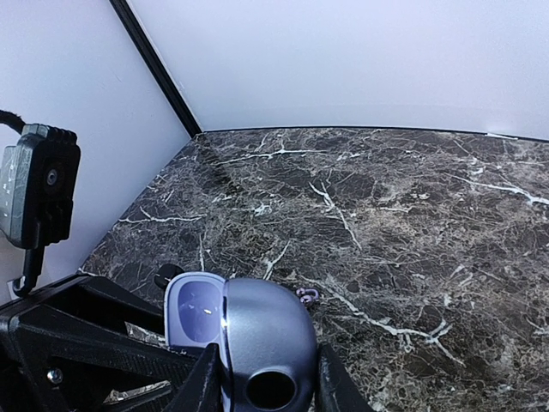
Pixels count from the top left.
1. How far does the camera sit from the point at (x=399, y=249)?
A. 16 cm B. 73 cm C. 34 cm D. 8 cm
C
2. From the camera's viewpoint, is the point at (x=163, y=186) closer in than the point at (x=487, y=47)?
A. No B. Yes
A
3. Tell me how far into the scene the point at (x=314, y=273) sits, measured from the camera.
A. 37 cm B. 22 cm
A
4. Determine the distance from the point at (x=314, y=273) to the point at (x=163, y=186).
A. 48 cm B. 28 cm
A
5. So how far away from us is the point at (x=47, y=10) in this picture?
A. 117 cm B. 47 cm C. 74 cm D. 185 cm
B
